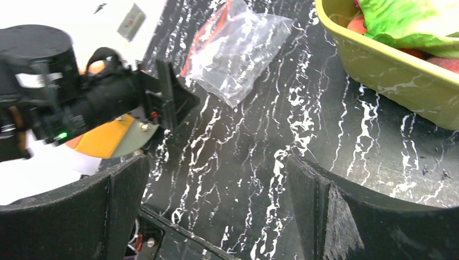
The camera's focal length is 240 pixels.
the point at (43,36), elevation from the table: 36.7 centimetres
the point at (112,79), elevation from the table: 28.6 centimetres
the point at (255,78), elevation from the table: 0.0 centimetres
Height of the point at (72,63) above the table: 34.2 centimetres
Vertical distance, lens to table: 42.4 centimetres
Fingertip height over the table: 30.2 centimetres
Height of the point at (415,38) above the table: 16.8 centimetres
